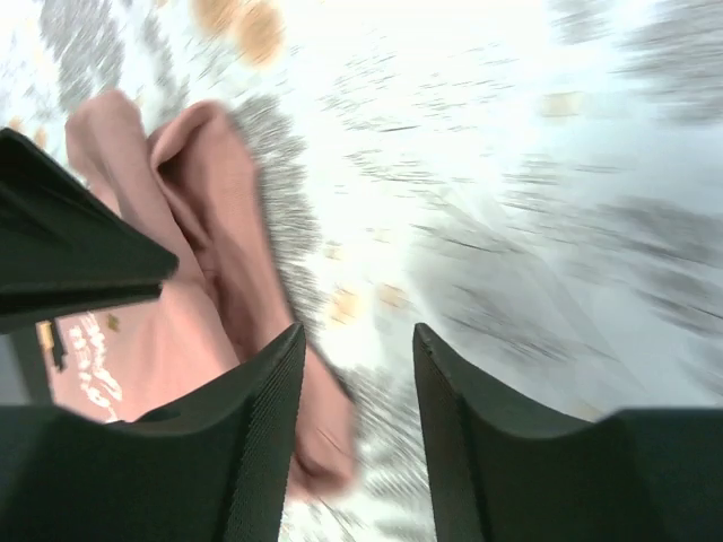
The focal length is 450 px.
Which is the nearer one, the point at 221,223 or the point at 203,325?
the point at 203,325

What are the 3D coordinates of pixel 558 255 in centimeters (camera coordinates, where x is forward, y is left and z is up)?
(15.1, -6.7, 0.7)

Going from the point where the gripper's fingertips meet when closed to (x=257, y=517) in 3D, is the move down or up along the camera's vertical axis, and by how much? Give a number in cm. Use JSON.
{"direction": "down", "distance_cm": 2.9}

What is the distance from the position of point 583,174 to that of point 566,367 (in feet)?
0.217

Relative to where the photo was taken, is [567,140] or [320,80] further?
[320,80]

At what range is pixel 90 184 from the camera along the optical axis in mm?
231

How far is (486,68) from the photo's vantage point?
6.20 inches

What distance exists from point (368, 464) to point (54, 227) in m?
0.167

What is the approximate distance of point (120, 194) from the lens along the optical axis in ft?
0.689

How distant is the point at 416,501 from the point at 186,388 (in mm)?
122

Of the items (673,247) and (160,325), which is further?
(160,325)

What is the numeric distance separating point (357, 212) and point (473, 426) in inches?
5.40

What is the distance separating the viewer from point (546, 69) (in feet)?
0.480

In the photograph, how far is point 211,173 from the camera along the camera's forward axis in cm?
23.7

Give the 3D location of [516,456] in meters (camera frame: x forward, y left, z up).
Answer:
(0.052, -0.018, -0.021)

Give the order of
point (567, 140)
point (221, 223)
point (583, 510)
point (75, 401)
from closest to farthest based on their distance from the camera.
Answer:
point (583, 510) → point (567, 140) → point (221, 223) → point (75, 401)

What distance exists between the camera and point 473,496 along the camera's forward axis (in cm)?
7.2

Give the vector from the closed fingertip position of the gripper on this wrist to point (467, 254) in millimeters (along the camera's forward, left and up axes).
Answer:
(21, -42, 27)

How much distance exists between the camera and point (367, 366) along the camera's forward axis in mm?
205

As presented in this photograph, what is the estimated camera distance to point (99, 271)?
16.8 cm

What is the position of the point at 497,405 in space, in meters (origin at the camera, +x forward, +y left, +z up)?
(0.080, -0.025, -0.024)

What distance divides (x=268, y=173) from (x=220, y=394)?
160 mm

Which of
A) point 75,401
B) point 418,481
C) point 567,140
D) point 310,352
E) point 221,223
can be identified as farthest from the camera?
point 75,401

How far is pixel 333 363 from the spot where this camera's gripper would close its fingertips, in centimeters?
7.2

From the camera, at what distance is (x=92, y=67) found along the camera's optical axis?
1.030 ft

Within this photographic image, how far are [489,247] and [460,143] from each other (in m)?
0.041

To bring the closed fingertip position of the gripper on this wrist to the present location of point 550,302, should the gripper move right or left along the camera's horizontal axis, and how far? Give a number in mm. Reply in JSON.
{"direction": "right", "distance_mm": 67}
